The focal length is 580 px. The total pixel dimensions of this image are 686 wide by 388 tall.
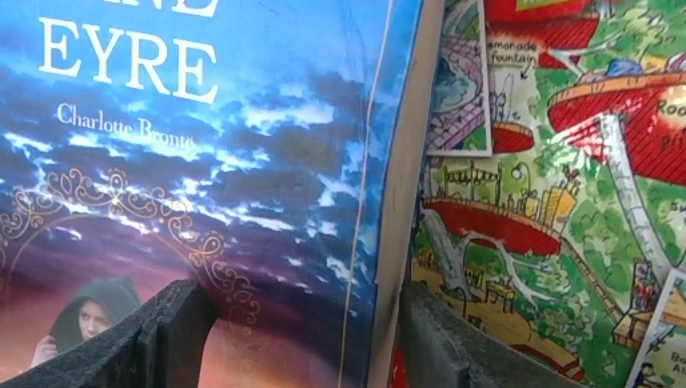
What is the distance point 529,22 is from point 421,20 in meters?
0.02

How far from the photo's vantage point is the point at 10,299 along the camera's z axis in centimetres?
16.0

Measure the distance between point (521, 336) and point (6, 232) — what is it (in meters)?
0.14

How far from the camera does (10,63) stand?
14.2 cm

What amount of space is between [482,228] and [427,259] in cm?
2.0

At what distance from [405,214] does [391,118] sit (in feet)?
0.09

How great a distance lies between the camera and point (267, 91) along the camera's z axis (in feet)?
0.41

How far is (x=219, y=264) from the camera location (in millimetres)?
139

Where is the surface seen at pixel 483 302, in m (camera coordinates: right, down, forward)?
(0.034, 0.026, 0.141)

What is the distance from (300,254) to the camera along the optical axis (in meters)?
0.13

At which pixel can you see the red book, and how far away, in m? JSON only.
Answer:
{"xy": [659, 135], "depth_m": 0.104}

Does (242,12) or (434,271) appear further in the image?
(434,271)

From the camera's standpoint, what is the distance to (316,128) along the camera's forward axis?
0.405 feet

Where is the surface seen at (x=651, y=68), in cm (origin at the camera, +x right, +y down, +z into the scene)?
(5.3, -2.2, 10.2)

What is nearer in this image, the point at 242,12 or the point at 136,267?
the point at 242,12

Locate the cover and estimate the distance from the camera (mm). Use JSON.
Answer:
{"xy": [152, 135], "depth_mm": 135}

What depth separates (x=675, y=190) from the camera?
10.4 cm

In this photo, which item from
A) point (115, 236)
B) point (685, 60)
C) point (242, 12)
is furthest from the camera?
point (115, 236)

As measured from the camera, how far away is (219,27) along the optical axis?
12.4 cm
